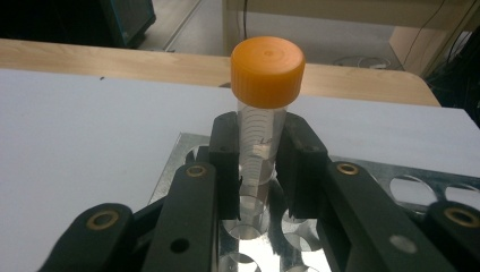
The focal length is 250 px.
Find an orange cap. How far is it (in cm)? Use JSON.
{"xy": [267, 58], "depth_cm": 5.9}
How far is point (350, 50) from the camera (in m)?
1.747
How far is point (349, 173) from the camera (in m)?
0.072
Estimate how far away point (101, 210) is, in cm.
6.2
